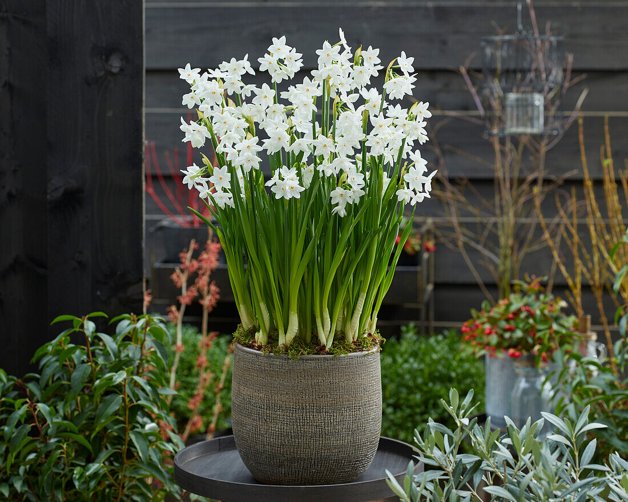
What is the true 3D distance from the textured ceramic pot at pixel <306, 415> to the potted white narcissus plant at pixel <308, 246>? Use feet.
0.7 ft.
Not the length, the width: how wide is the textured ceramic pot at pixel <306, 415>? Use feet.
0.6 ft.
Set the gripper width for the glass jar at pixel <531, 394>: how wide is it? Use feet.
0.3 ft.
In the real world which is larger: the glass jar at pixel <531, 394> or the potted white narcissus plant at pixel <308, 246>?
The potted white narcissus plant.
